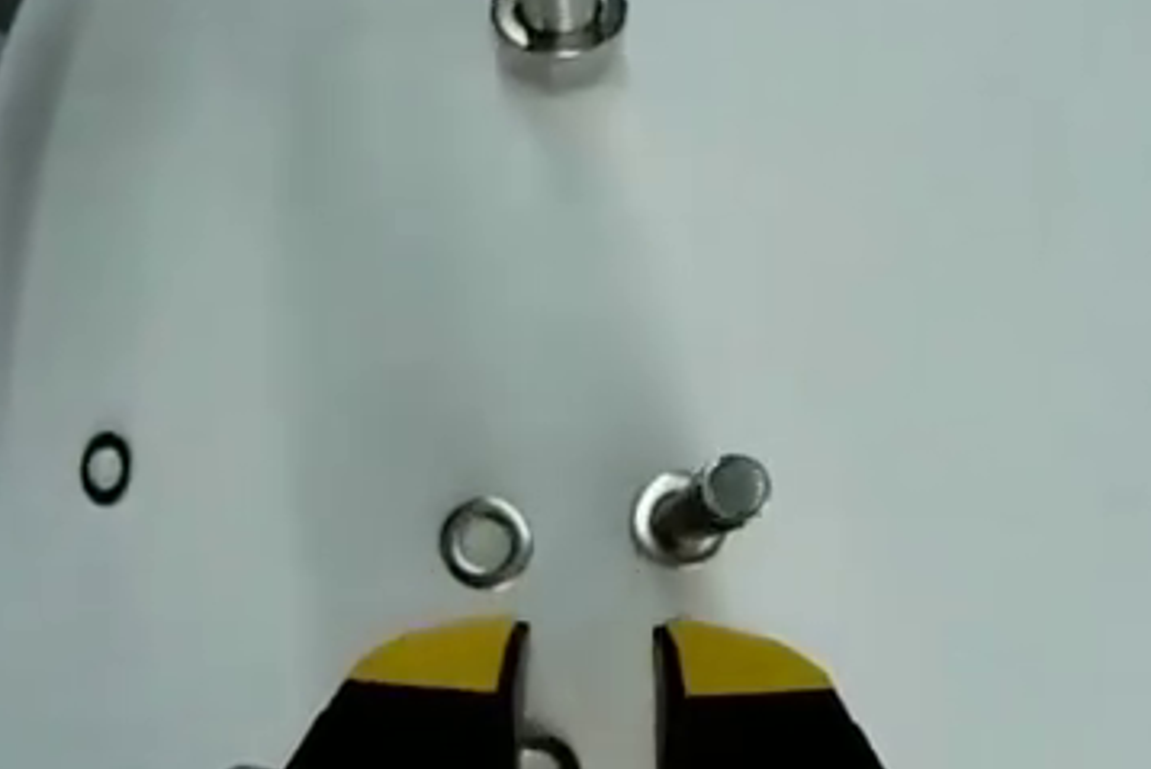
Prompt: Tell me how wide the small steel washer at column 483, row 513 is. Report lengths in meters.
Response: 0.019 meters

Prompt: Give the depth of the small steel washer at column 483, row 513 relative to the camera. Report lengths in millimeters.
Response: 137 millimeters

